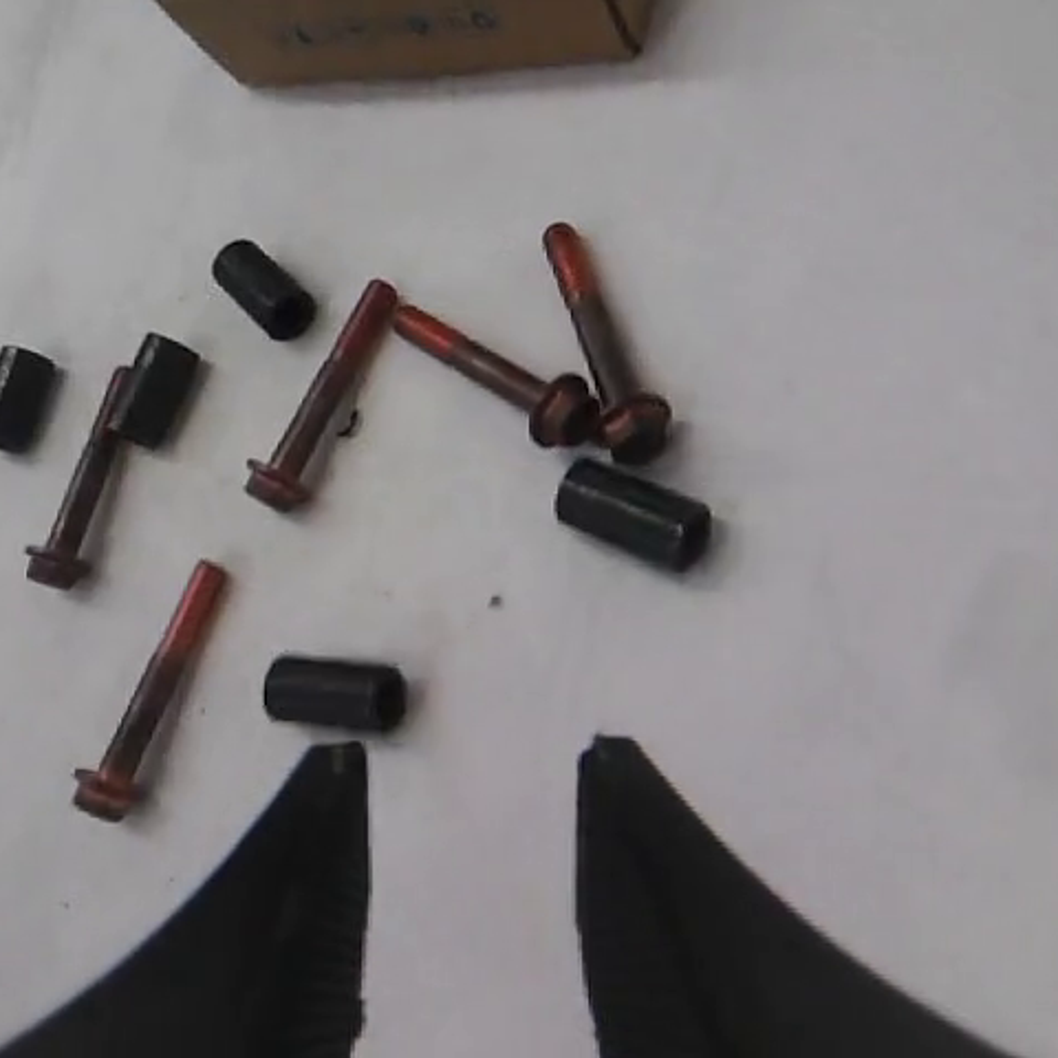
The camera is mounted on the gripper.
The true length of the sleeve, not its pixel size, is 4.0 centimeters.
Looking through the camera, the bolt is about 32.2 centimeters away.
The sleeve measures 1.9 centimeters across.
